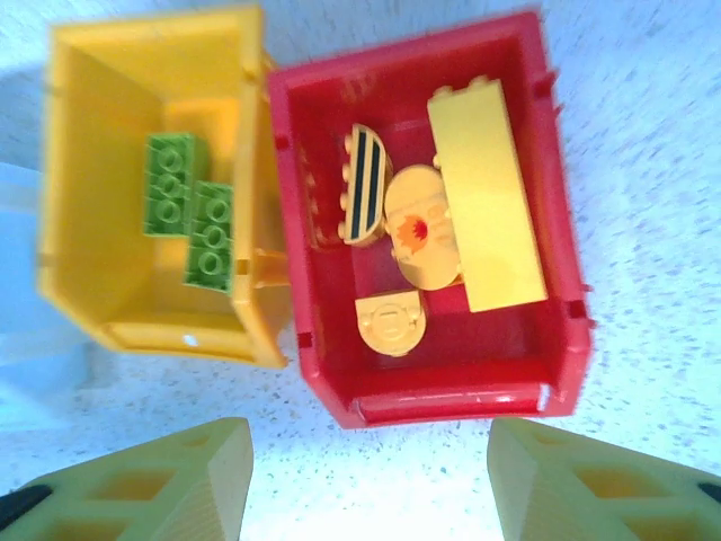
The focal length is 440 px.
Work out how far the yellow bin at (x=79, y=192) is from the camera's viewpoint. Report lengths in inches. 9.4 inches
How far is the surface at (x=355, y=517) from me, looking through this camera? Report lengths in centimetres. 27.0 centimetres
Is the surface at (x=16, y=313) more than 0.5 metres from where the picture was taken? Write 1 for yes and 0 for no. 0
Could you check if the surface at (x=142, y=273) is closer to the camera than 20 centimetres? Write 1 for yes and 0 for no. 0
